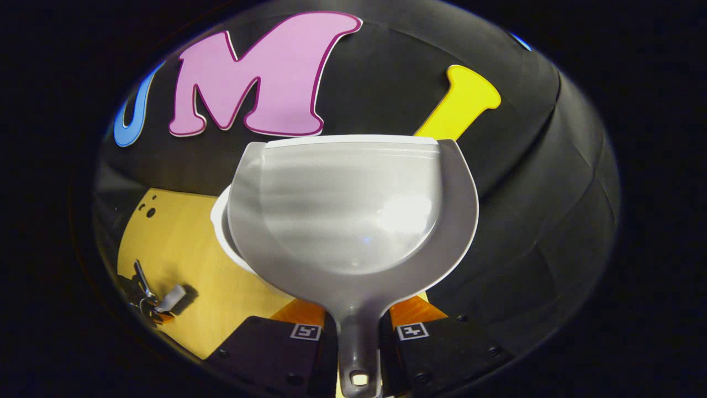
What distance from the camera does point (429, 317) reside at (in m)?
0.075

